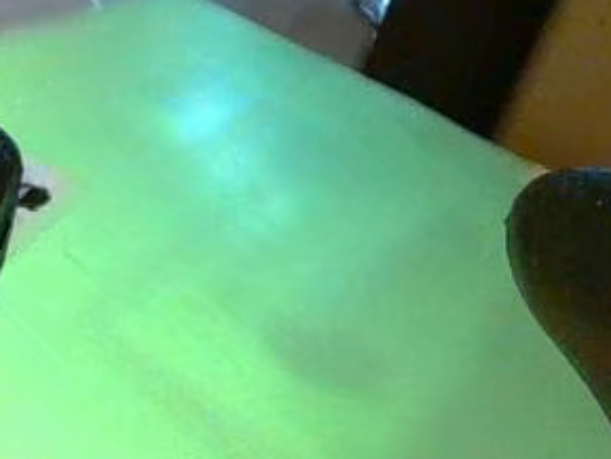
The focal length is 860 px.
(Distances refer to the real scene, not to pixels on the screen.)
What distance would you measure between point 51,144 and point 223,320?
15.1 centimetres

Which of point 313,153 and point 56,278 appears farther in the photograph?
point 313,153

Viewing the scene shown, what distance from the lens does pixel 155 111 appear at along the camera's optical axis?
0.533 m

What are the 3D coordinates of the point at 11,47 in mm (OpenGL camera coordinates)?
(-196, 120, -548)

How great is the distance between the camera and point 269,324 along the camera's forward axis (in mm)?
410

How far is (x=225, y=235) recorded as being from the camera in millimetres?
453

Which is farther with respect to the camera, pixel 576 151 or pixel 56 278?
pixel 576 151

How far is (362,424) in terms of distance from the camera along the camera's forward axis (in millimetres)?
380

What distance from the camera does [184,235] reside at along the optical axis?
1.450 feet

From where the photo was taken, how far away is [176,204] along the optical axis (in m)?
0.461

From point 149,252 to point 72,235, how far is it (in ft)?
0.125

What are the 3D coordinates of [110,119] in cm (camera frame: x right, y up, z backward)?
(-11.8, 6.6, -50.9)

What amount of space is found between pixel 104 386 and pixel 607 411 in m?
0.279

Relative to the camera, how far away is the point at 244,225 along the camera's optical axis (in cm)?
46.5

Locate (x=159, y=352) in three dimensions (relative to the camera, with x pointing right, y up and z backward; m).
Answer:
(-0.063, -0.052, -0.374)

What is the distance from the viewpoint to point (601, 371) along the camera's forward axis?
9.6 centimetres

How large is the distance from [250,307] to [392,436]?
0.086m

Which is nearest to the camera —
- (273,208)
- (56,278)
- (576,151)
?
(56,278)

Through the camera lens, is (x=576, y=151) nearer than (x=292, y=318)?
No

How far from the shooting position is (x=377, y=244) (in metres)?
0.490

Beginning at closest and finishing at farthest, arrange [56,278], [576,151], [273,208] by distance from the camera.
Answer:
[56,278] → [273,208] → [576,151]

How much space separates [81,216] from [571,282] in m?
0.356

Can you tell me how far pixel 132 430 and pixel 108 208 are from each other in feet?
0.454
